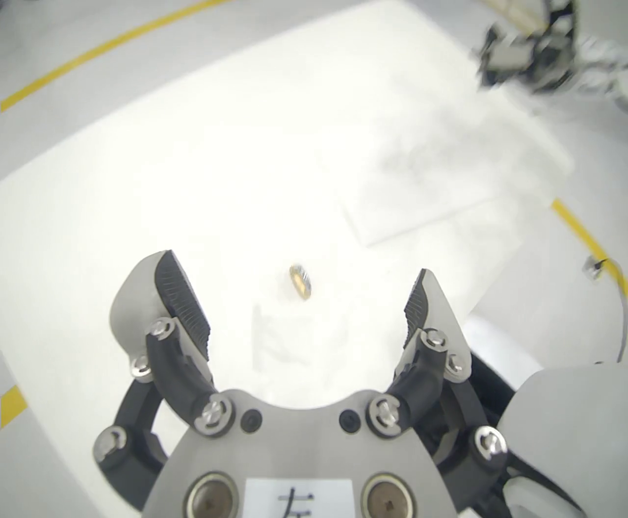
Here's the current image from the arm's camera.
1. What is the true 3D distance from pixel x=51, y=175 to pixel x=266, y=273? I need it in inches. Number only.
13.6
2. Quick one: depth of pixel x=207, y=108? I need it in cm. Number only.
37.2
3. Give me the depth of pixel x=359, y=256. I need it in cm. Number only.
33.9
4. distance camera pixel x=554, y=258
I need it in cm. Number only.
38.8
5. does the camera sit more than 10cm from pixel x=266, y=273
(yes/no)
Yes.
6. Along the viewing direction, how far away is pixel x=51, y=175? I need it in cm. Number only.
31.2
